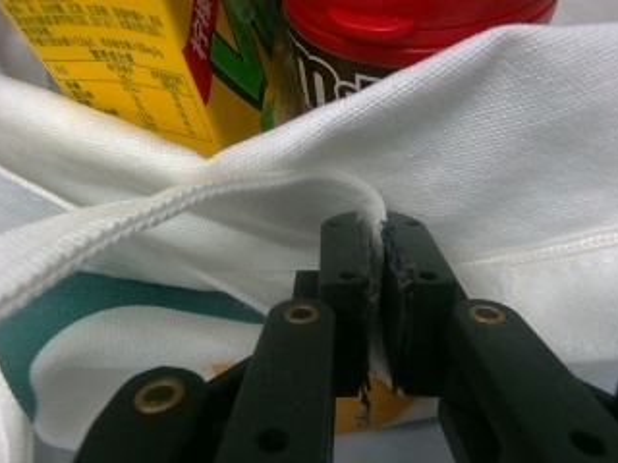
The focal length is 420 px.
- Estimate, in the real 3D scene, the distance from point 603,174 to point 242,182.
- 3.4 inches
- Camera distance of point 124,354?
- 4.0 inches
- Tell me if point 543,199 is nearer to the camera than 7 inches. Answer yes or no.
- yes
- Point 174,384 is less than 1 inch from camera, true? Answer yes or no.
- no
- What's the depth of point 603,174 in this frame?
- 3.9 inches
- Distance of point 242,182 from camera < 1.5 inches? Answer yes or no.
- no
- Tell me the distance between the camera and point 257,157.
- 3.2 inches
